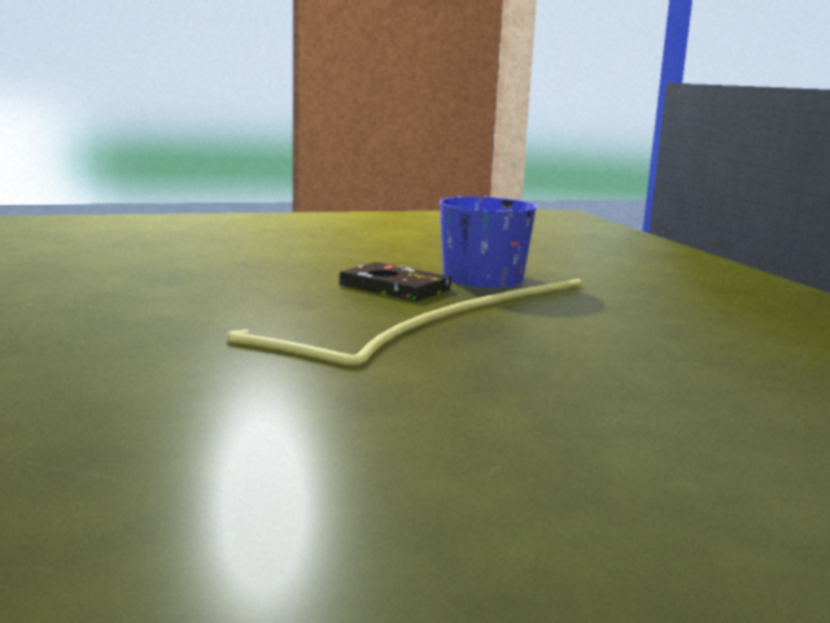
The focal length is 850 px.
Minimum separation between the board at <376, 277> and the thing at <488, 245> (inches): 0.9
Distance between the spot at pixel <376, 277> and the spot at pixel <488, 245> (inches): 3.9
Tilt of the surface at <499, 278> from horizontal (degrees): 83
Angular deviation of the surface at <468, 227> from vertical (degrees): 5
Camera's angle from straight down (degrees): 74
